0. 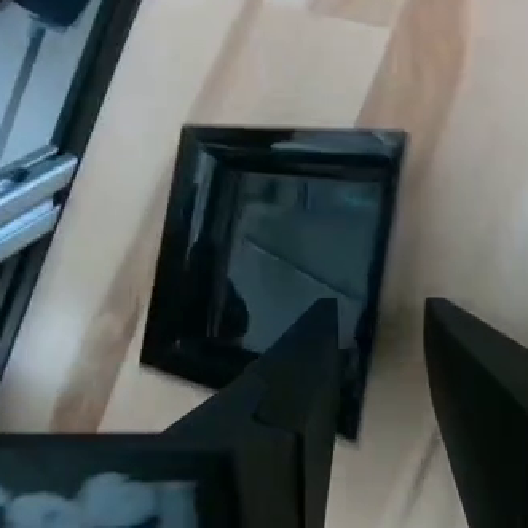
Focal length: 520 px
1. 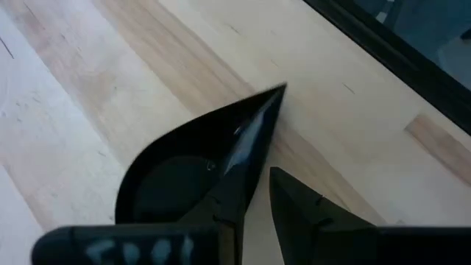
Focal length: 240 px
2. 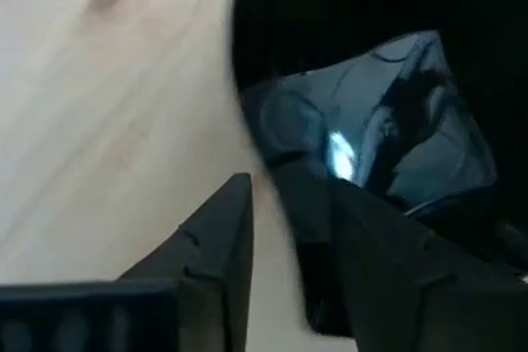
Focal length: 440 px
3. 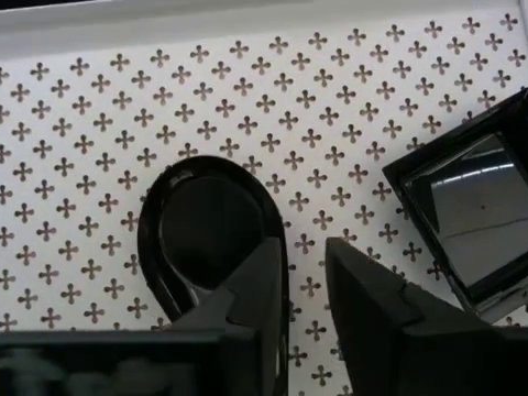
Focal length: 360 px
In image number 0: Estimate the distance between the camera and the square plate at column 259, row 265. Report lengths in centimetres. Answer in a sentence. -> I'd estimate 12.9 centimeters.
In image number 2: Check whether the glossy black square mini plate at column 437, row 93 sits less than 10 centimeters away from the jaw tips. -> yes
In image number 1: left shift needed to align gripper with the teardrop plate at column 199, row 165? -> yes
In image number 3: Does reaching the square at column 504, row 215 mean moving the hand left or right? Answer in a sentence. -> For the square at column 504, row 215, it's right.
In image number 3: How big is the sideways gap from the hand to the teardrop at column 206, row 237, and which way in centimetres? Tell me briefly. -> Looks like 3.6 centimeters left.
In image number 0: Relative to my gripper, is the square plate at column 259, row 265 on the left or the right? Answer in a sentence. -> I'm going with left.
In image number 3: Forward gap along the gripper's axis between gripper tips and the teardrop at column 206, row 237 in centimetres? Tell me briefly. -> Estimated 2.2 centimeters.
